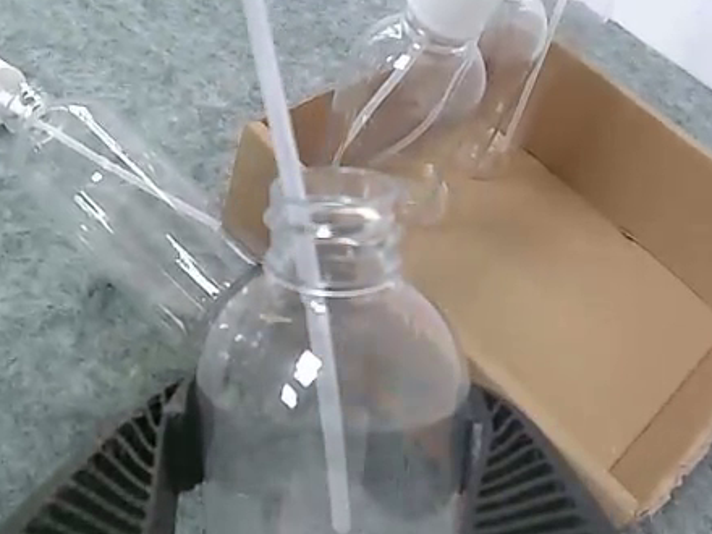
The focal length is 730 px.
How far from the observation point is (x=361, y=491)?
4.42 inches

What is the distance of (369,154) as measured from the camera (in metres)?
0.241

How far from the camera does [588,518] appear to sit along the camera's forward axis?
0.306ft

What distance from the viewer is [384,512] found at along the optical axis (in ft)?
0.373

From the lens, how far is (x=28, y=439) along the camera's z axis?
20.7 centimetres

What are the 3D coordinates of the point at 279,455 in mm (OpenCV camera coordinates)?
(-12, 29, 112)

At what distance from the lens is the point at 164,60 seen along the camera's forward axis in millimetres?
306

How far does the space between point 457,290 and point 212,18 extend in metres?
0.169

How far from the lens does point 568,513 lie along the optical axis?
95 millimetres

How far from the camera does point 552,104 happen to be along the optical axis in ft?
1.022

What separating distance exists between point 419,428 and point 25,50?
252 millimetres

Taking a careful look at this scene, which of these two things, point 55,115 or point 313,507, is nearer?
point 313,507

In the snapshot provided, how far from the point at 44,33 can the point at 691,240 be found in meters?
0.279

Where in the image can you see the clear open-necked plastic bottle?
(324, 366)

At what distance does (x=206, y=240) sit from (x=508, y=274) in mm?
120

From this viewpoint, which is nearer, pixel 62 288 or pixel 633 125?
pixel 62 288

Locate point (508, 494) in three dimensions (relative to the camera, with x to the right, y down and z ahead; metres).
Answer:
(0.020, 0.031, 0.100)

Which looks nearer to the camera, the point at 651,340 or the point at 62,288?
the point at 62,288
